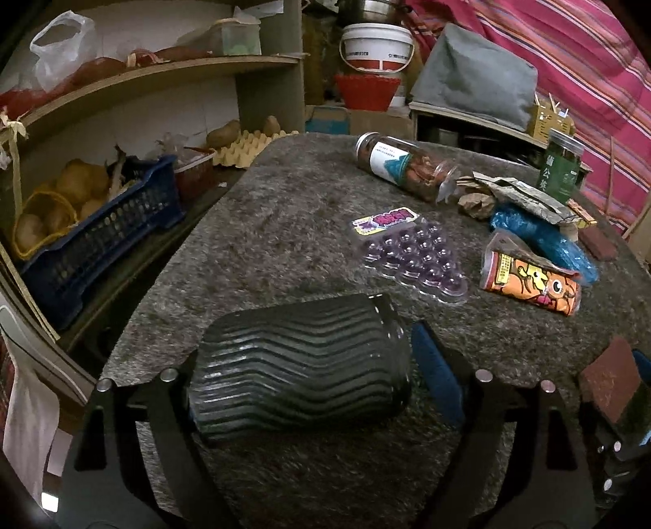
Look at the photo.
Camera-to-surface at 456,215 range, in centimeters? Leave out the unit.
24.8

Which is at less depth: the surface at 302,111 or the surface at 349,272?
surface at 349,272

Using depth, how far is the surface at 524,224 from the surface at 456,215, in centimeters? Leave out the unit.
8.0

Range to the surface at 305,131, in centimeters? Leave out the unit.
76.9

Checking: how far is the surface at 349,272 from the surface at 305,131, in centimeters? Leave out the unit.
73.7

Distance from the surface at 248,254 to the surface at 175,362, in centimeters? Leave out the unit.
10.5

